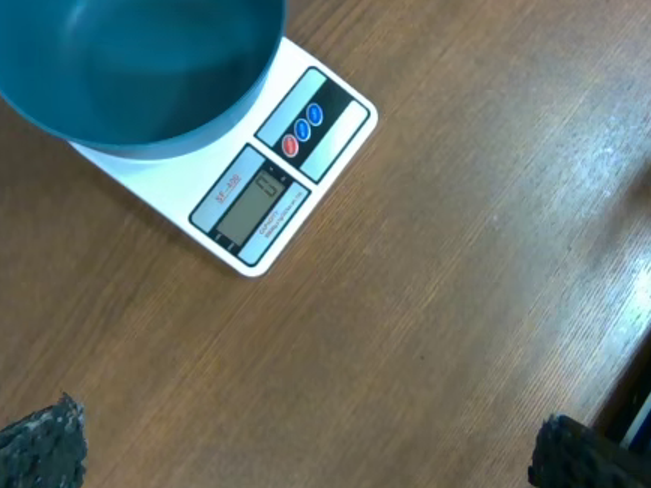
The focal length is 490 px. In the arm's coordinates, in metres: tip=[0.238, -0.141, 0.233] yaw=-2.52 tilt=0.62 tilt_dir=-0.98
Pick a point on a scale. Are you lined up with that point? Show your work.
Scale: pixel (237, 191)
Going straight down, the gripper lands at: (308, 372)
Error right in the picture ~ -0.049 m
Error up in the picture ~ 0.121 m
Picture right, in the arm's axes = (cos(yaw), sin(yaw)) = (cos(-2.52), sin(-2.52)) = (-0.813, -0.582)
Picture up, in the arm's axes = (-sin(yaw), cos(yaw)) = (0.582, -0.813)
Move = error right * picture right + error up * picture up = -0.049 * (-0.813, -0.582) + 0.121 * (0.582, -0.813) = (0.110, -0.070) m
Goal = tip + move = (0.238, -0.141) + (0.110, -0.070) = (0.348, -0.211) m
Length of the move = sqrt(0.110**2 + (-0.070)**2) = 0.130 m
Lined up (within 0.02 m)? 0.130 >= 0.02, so no
